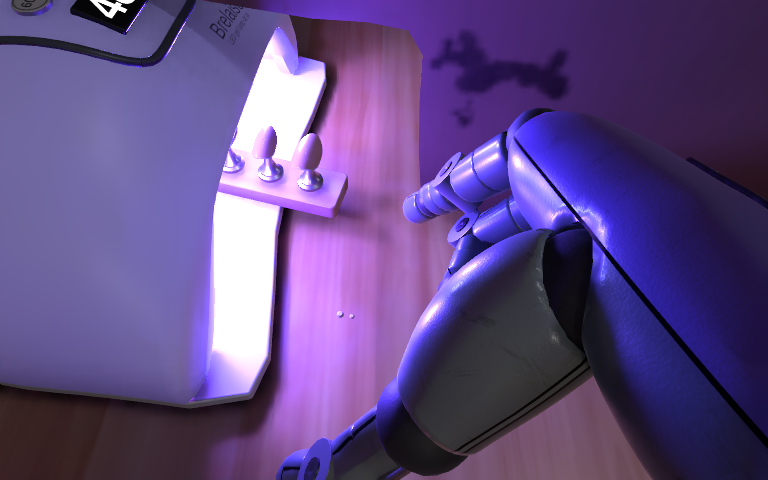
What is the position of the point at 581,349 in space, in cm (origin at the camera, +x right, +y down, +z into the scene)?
(3.3, 1.8, 8.1)

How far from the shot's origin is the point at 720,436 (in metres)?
0.05

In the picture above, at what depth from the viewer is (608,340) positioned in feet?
0.22

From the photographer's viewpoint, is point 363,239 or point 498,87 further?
point 363,239

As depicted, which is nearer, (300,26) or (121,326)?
(121,326)

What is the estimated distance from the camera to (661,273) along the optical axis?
0.210ft

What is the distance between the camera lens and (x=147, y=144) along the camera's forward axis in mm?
164

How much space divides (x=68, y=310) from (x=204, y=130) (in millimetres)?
77

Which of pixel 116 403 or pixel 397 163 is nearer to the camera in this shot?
pixel 116 403

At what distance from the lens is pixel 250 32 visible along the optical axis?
22.0cm

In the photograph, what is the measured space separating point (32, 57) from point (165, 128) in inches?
1.71

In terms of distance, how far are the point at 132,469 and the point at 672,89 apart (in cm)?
25.9

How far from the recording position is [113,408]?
0.20 meters

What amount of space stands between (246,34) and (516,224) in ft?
0.49

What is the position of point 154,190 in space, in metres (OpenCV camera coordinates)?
(-0.078, -0.017, 0.163)

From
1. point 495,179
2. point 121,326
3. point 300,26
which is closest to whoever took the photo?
point 495,179

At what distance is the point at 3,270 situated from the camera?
0.15m

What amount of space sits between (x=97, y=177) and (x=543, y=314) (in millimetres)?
144

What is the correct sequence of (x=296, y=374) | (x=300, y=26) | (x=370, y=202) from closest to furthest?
1. (x=296, y=374)
2. (x=370, y=202)
3. (x=300, y=26)

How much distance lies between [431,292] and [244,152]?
124 millimetres

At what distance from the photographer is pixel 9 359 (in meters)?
0.17

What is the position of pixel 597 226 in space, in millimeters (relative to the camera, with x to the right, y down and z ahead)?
(35, -2, 78)

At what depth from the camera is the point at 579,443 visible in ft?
0.65
